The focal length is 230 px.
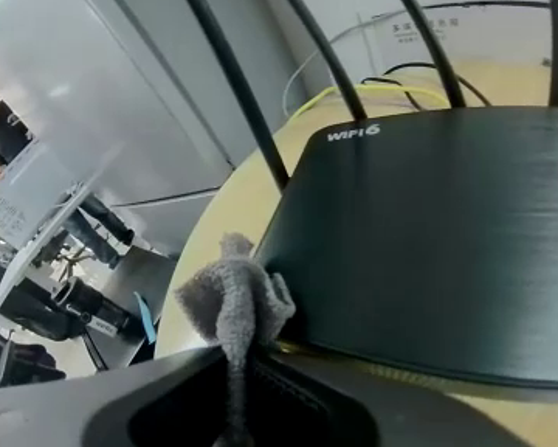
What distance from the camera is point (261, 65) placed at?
0.501 meters

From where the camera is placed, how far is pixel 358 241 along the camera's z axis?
0.382ft

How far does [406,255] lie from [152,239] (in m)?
0.771

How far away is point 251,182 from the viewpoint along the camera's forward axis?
0.902ft

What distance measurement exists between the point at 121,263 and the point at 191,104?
0.693 meters

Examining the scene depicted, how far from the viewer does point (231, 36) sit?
0.411m

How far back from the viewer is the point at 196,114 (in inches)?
12.58

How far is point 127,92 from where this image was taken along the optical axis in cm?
25.7

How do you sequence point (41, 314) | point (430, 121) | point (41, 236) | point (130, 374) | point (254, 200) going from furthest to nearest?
point (41, 314)
point (41, 236)
point (254, 200)
point (430, 121)
point (130, 374)

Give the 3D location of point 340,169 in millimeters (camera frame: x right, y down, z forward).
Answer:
(41, -35, 156)

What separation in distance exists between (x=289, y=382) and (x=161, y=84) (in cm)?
33.6

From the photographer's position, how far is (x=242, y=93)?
14.8 centimetres

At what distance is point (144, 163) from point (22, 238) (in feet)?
2.458

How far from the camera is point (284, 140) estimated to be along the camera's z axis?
12.32 inches

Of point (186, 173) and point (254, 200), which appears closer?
point (254, 200)

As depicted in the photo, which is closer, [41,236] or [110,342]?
[110,342]

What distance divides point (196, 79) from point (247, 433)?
0.420 meters

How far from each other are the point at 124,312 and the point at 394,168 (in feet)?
2.173

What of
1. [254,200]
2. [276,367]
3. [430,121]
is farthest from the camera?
[254,200]

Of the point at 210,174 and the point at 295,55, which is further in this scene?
the point at 295,55

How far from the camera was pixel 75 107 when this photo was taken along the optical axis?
1.021 feet

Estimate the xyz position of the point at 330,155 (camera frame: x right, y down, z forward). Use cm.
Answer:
(3.8, -4.9, 16.9)

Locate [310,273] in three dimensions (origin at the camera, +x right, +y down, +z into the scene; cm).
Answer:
(1.6, 2.5, 11.5)
